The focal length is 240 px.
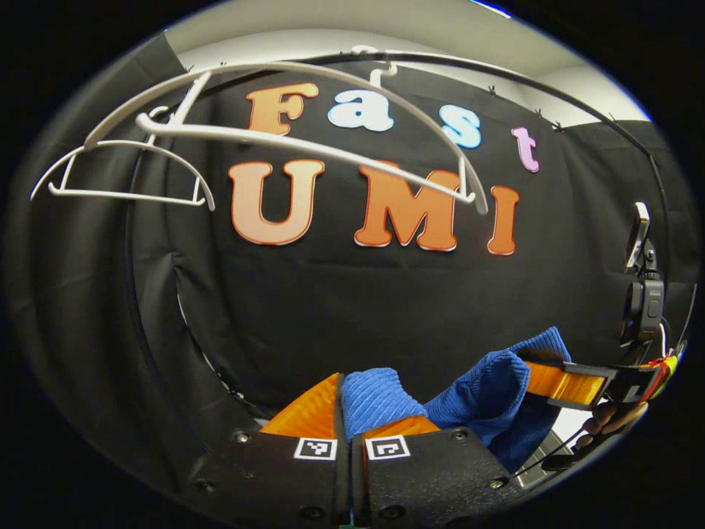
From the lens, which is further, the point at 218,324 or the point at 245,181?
the point at 218,324

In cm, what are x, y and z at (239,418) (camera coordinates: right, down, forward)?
(-54.3, 84.6, 80.5)

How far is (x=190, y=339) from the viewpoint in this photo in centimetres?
71.9

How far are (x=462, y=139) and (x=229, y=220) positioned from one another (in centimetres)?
91.9

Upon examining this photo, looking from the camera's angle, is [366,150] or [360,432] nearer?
[360,432]

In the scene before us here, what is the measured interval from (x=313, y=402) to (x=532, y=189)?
43.93 inches

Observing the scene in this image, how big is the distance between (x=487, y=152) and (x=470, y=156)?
10.5 cm

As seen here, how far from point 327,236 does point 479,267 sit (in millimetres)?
543

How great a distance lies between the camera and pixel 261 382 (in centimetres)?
87.5

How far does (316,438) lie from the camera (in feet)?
0.212

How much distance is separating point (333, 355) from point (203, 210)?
0.769 meters

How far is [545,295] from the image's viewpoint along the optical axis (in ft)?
2.526

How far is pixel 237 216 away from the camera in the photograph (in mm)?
694

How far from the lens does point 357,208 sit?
70.8 cm

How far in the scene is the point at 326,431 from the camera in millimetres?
75

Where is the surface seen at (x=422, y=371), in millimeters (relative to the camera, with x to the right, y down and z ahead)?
(278, 476, 808)

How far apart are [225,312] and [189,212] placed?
0.451 m

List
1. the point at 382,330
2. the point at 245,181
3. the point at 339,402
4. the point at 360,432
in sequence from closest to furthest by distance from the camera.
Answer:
1. the point at 360,432
2. the point at 339,402
3. the point at 245,181
4. the point at 382,330

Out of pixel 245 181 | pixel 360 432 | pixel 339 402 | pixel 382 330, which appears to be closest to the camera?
pixel 360 432

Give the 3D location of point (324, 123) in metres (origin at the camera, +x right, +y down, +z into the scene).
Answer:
(-0.092, -0.551, 0.673)

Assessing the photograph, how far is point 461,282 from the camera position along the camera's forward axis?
754 millimetres

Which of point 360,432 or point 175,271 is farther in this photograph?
point 175,271

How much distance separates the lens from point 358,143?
2.263ft
